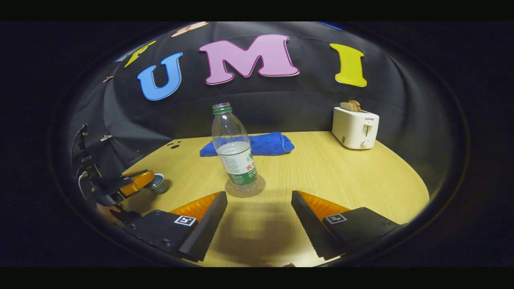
In this photo, of the blue towel and the bottle, the one closer to the camera is the bottle.
From the image, the width of the bottle is estimated at six centimetres.
The bottle near 231,141 and the white toaster near 354,125 are forty-five centimetres apart.
